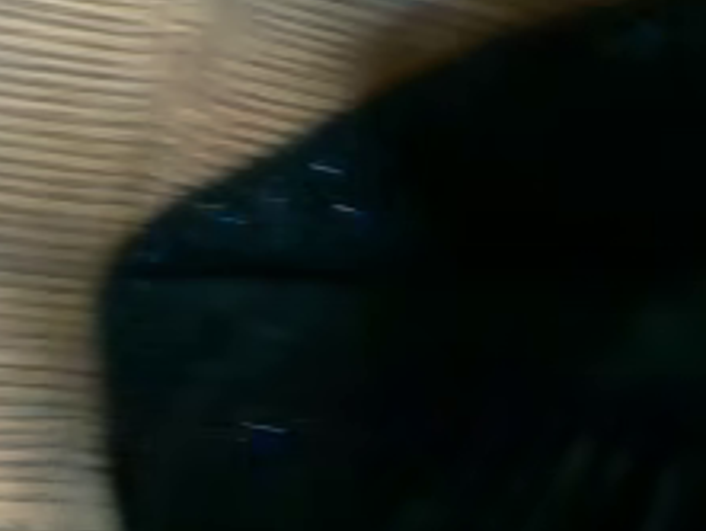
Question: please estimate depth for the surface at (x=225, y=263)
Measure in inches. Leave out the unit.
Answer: 6.0

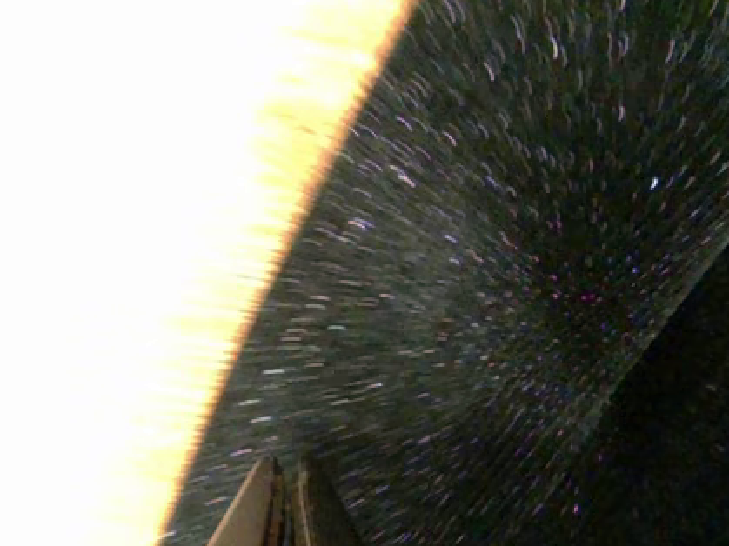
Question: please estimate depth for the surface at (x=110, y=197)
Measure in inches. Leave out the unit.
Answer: 4.5

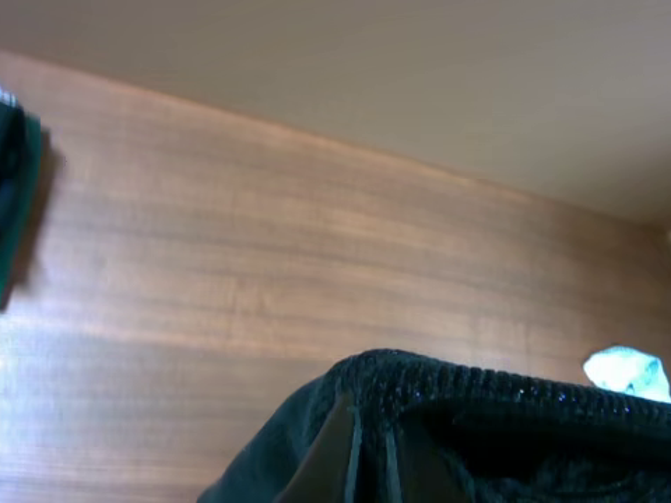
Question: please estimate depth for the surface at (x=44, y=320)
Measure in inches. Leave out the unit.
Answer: 21.2

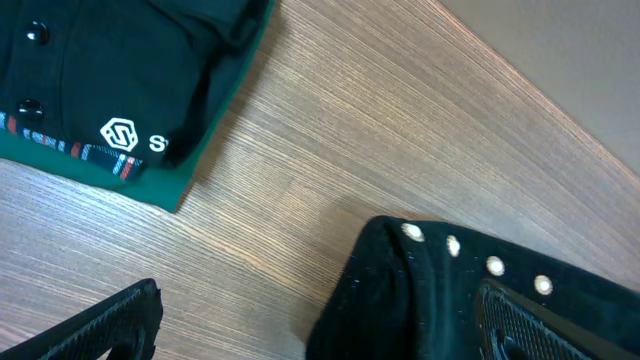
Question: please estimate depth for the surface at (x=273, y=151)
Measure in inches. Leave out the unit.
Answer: 13.0

